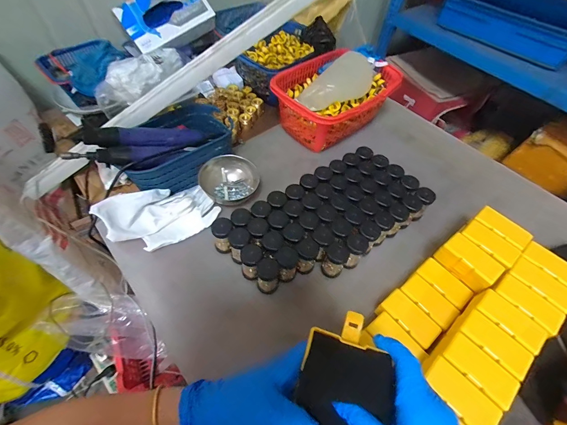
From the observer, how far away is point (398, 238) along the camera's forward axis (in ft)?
1.772

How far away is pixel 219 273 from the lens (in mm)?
479

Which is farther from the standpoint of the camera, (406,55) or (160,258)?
(406,55)

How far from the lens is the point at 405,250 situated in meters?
0.533

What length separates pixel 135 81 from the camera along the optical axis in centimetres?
63.0

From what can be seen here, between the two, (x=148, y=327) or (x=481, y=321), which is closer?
(x=481, y=321)

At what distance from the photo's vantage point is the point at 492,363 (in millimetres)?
347

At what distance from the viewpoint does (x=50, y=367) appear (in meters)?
0.785

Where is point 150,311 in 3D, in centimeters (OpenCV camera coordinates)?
(-21.2, 15.8, 44.5)

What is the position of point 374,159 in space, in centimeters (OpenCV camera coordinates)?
(18.2, -10.5, 56.7)

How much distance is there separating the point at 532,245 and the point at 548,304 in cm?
9.4

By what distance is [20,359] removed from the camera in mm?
693

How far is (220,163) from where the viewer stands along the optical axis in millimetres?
558

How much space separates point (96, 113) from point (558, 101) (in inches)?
53.74

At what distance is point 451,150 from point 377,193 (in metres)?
0.292

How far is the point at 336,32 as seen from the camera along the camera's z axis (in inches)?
41.27

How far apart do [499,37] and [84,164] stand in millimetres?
1438

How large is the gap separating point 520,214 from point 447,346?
38.0cm

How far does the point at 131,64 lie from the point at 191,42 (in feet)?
0.679

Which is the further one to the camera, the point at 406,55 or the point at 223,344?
the point at 406,55

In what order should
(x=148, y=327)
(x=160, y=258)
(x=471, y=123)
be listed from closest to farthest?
(x=160, y=258), (x=148, y=327), (x=471, y=123)

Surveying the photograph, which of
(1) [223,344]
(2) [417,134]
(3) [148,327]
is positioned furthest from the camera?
(3) [148,327]

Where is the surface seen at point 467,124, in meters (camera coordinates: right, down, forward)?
(1.001, -0.479, 1.562)
